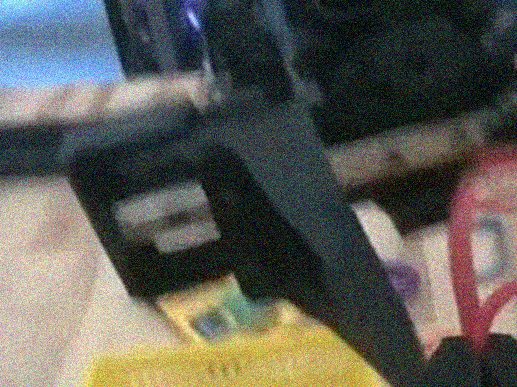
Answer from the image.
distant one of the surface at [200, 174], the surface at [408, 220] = surface at [408, 220]
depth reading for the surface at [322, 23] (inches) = 7.9
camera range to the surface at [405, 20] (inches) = 7.8
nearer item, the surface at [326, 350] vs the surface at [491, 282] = surface at [326, 350]
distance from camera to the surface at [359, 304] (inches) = 5.8
